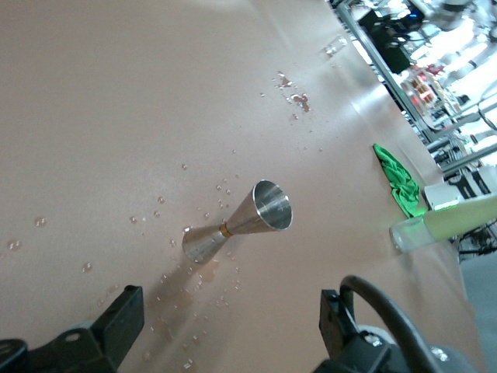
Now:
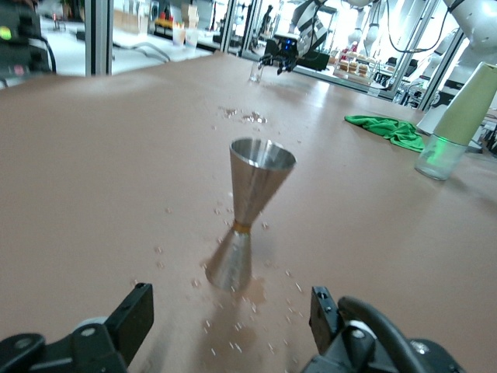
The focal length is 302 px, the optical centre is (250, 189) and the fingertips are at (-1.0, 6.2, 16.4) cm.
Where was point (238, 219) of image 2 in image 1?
[227, 226]
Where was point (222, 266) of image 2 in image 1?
[196, 243]
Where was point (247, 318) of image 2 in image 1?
[192, 287]
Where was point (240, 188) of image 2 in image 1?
[242, 216]
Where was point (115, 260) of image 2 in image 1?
[126, 193]
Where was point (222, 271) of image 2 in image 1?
[195, 246]
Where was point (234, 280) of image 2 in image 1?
[199, 256]
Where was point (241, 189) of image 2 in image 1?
[241, 218]
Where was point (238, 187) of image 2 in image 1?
[240, 214]
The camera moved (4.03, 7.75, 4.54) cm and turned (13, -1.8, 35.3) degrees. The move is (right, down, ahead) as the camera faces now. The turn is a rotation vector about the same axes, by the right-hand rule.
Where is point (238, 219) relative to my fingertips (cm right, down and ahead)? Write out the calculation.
In image 1: (227, 226)
Lens distortion: small
With the camera's turn undone = (227, 226) rotated by (-13, 1.8, -35.3) degrees = (283, 298)
Parallax in y = 298 - 219 = 79 px
Pixels from centre = 298 - 189 = 109 px
Depth = (focal length × move down - pixels from centre × move ahead) / parallax = (302 × 7.75 - 109 × 4.54) / 79 = (2340.5 - 494.86) / 79 = 1845.64 / 79 = 23.4 cm
Right of the camera = (x - centre x) × depth / focal length = (238 - 250) × 23.4 / 302 = -0.9 cm
Down from the camera = (y - centre y) × depth / focal length = (219 - 189) × 23.4 / 302 = 2.3 cm
Offset = (right, down, depth) - fingertips = (-0.9, 2.3, 23.4) - (-1.0, 6.2, 16.4) = (0.1, -3.9, 7.0) cm
Would closing now pinch that exact spot? no
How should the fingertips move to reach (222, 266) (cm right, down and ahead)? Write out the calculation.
In image 1: (196, 243)
Lens distortion: small
With the camera's turn undone = (196, 243) rotated by (-13, 1.8, -35.3) degrees = (267, 334)
Parallax in y = 334 - 266 = 68 px
Pixels from centre = 334 - 189 = 145 px
Depth = (focal length × move down - pixels from centre × move ahead) / parallax = (302 × 7.75 - 145 × 4.54) / 68 = (2340.5 - 658.3) / 68 = 1682.2 / 68 = 24.7 cm
Right of the camera = (x - centre x) × depth / focal length = (222 - 250) × 24.7 / 302 = -2.3 cm
Down from the camera = (y - centre y) × depth / focal length = (266 - 189) × 24.7 / 302 = 6.3 cm
Offset = (right, down, depth) - fingertips = (-2.3, 6.3, 24.7) - (-1.0, 6.2, 16.4) = (-1.3, 0.1, 8.3) cm
Would closing now pinch that exact spot? no
